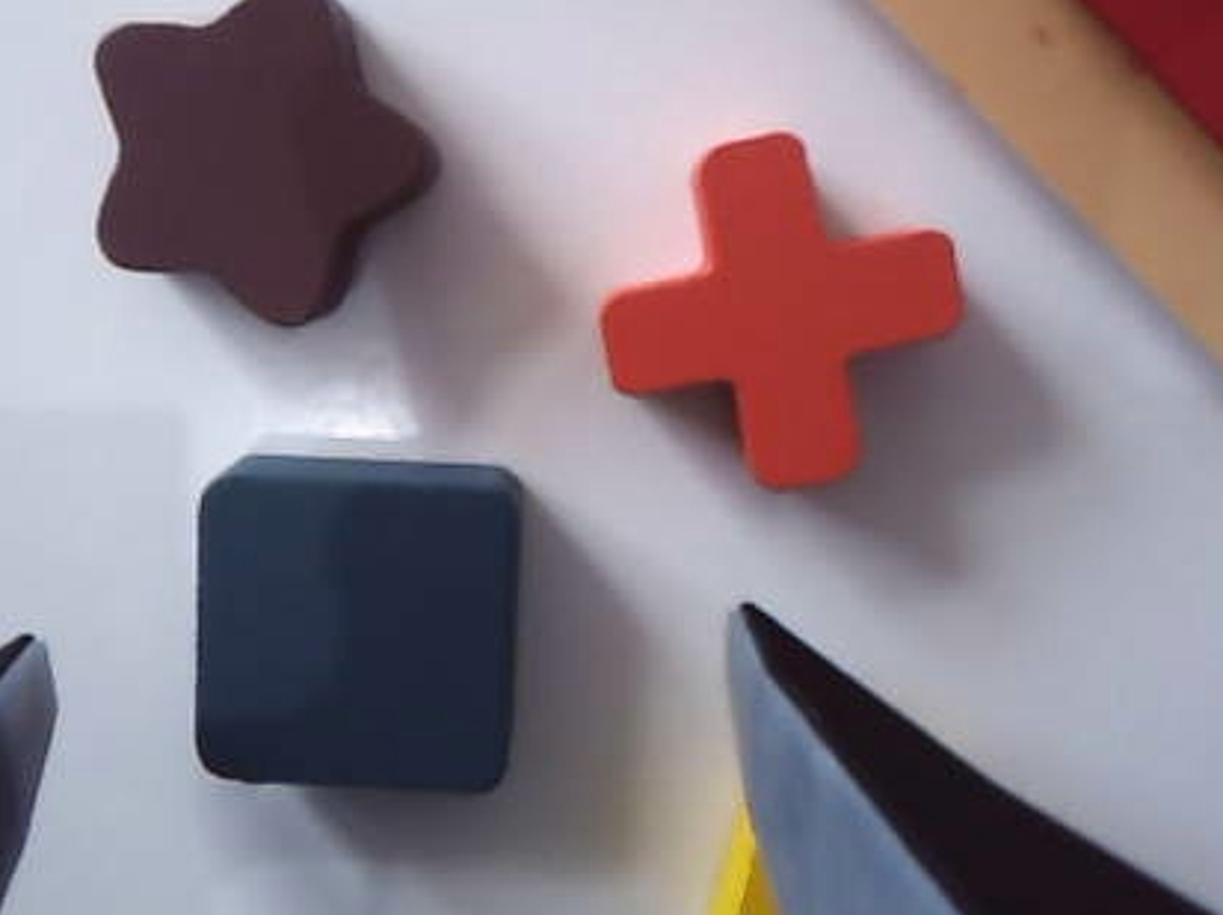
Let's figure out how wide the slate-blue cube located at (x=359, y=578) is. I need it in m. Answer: Somewhere near 0.034 m.
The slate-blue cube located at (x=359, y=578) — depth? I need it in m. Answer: Roughly 0.144 m from the viewpoint.
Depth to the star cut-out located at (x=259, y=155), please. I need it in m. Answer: Roughly 0.138 m from the viewpoint.
